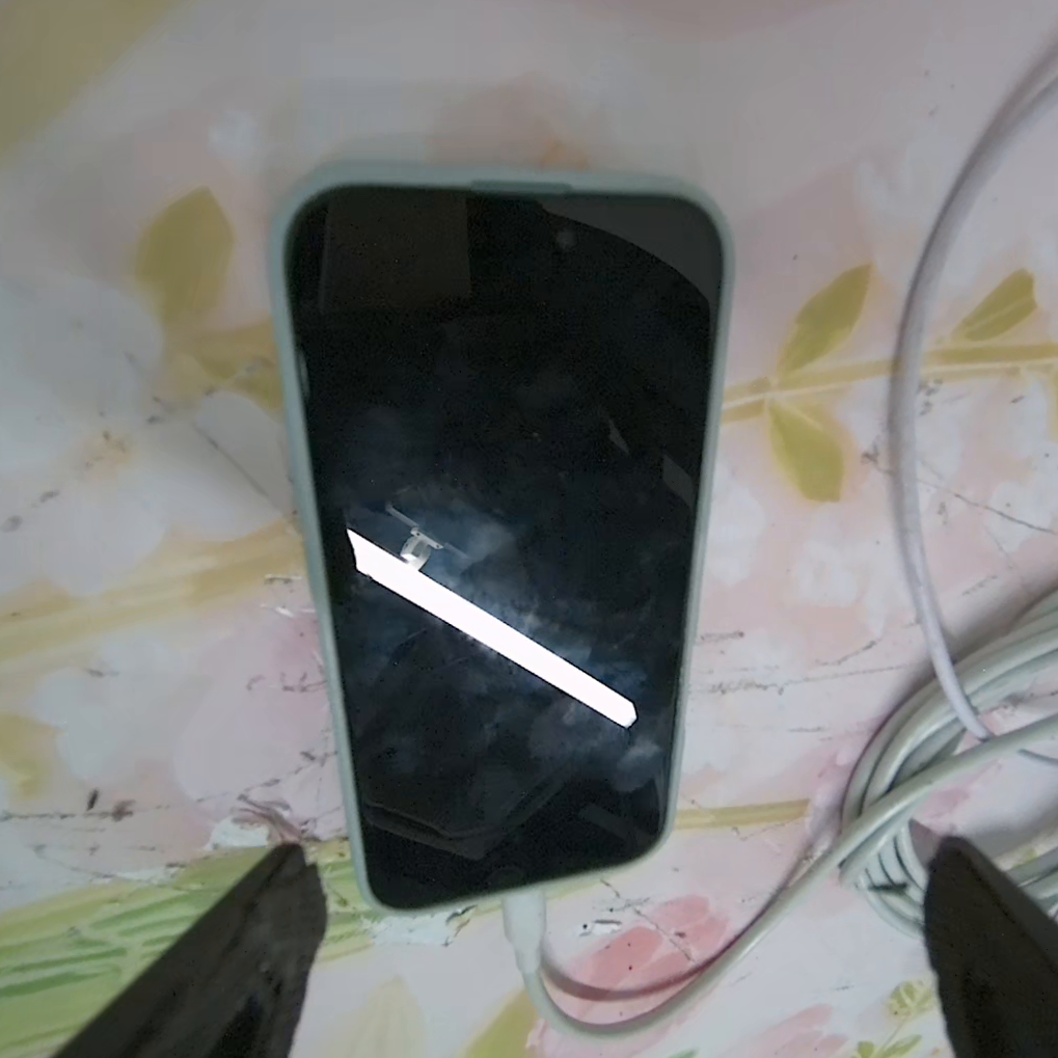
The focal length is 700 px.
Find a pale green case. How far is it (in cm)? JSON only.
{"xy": [346, 172], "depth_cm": 10.0}
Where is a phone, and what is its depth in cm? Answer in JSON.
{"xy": [498, 310], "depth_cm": 11.2}
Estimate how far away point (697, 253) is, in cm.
11.8
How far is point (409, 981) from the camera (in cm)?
18.5
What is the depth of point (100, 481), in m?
0.115
